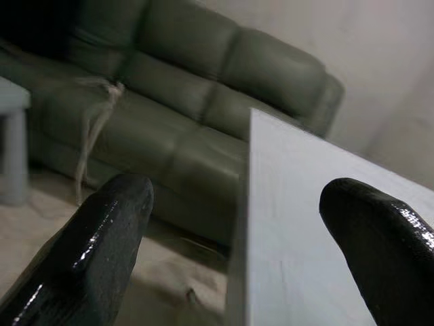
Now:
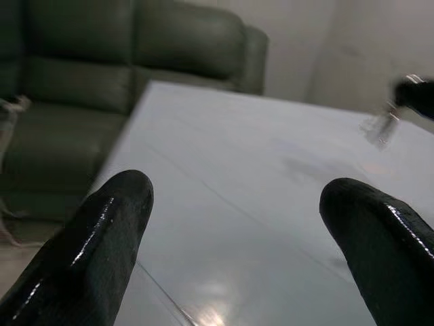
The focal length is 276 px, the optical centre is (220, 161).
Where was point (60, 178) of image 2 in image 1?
[135, 162]
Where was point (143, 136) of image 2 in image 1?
[255, 159]
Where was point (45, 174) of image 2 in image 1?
[125, 154]
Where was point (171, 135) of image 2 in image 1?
[275, 164]
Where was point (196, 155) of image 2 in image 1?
[298, 188]
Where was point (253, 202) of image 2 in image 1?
hidden
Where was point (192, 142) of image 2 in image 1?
[292, 175]
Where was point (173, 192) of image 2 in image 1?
[290, 215]
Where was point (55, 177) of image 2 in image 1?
[131, 160]
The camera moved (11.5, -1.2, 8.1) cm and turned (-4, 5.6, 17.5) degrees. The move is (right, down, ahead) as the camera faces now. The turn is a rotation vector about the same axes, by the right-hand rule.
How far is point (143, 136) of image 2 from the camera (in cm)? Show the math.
In image 1: (255, 159)
Lens distortion: small
Without the rotation = (255, 159) rotated by (4, -5.6, -17.5) degrees = (223, 134)
Shift in x = 223 - 143 = 80 px
Pixels from centre = 223 - 220 = 3 px
Depth = (focal length × move right - pixels from centre × move ahead) / shift = (276 × 11.5 - 3 × 8.1) / 80 = (3174 - 24.3) / 80 = 3149.7 / 80 = 39.4 cm
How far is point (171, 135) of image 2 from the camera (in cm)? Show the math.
In image 1: (275, 164)
Lens distortion: small
Without the rotation = (275, 164) rotated by (4, -5.6, -17.5) degrees = (243, 133)
Shift in x = 243 - 171 = 72 px
Pixels from centre = 243 - 220 = 23 px
Depth = (focal length × move right - pixels from centre × move ahead) / shift = (276 × 11.5 - 23 × 8.1) / 72 = (3174 - 186.3) / 72 = 2987.7 / 72 = 41.5 cm
